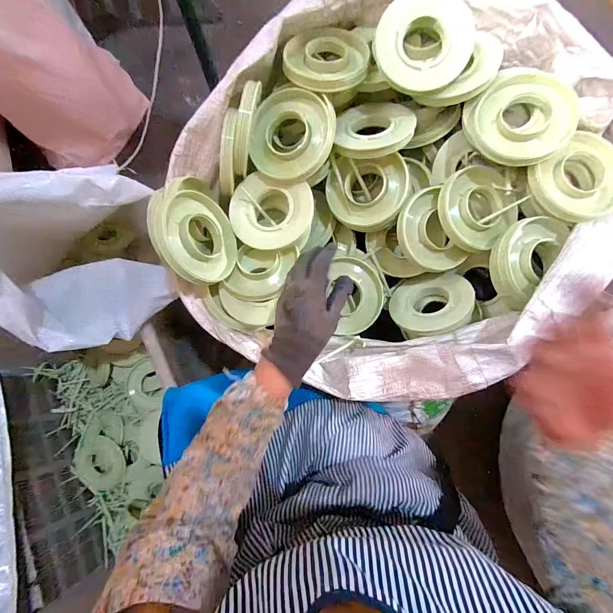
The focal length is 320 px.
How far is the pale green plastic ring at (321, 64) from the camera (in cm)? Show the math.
Opposite edges: (282, 60), (369, 60)
Actual size ≈ 13.3 cm
Apparent size = 369 - 282 = 87 px
Depth = focal length × actual size / apparent size = 320 × 13.3 / 87 = 48.9 cm
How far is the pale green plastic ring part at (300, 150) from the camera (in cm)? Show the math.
Opposite edges: (292, 86), (292, 182)
Actual size ≈ 14.3 cm
Apparent size = 182 - 86 = 96 px
Depth = focal length × actual size / apparent size = 320 × 14.3 / 96 = 47.7 cm
